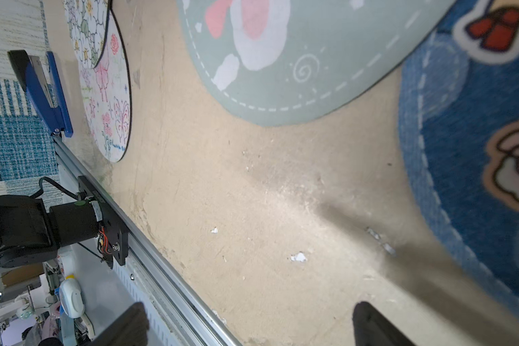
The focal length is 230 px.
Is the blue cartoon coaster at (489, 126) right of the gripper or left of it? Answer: For the blue cartoon coaster at (489, 126), it's right.
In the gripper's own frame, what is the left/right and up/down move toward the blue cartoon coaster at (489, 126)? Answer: It's 8.1 centimetres right and 7.0 centimetres up in the gripper's frame.
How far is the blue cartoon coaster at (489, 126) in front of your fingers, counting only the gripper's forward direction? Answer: 1.7 centimetres along the approach axis.
